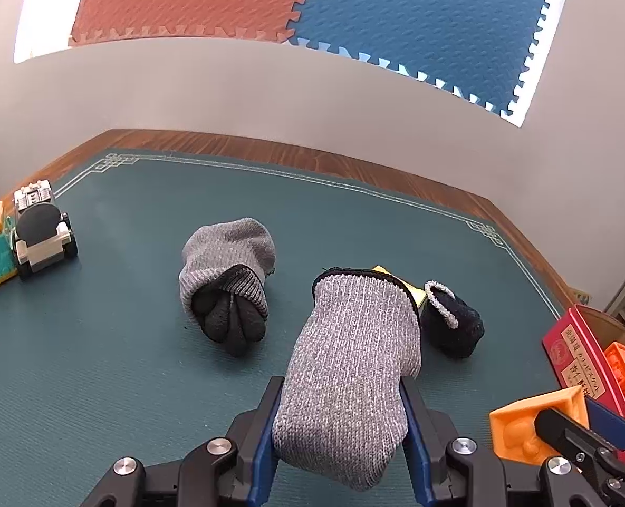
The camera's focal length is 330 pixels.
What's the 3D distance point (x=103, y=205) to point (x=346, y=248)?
About 30.8 cm
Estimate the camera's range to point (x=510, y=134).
About 67.8 cm
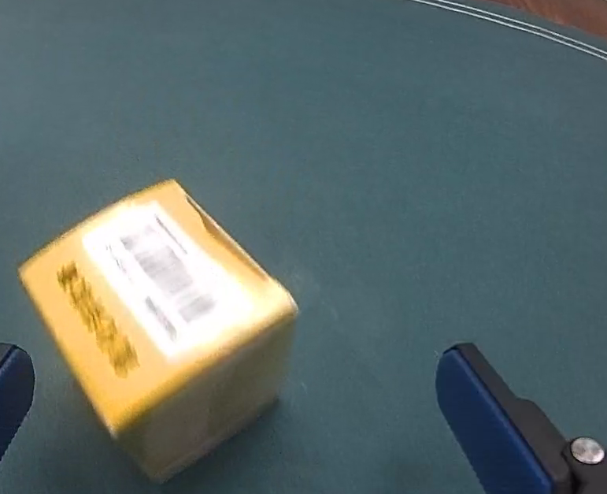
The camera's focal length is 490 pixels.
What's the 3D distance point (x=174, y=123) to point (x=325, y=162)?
About 7.1 cm
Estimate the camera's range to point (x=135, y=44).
About 25.4 cm
